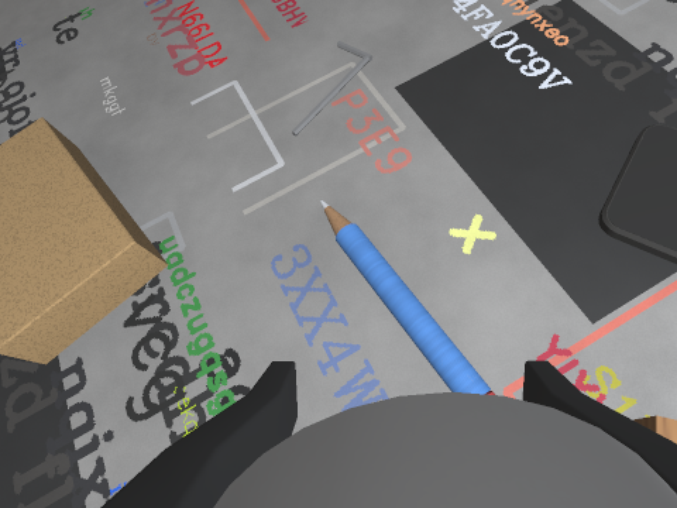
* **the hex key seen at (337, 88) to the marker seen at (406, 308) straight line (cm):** 15.6
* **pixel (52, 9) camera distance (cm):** 165.9
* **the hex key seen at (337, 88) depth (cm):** 27.1
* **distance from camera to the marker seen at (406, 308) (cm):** 18.9
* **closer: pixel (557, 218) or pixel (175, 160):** pixel (557, 218)
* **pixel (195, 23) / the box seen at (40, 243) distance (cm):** 20.4
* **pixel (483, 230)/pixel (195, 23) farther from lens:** pixel (195, 23)
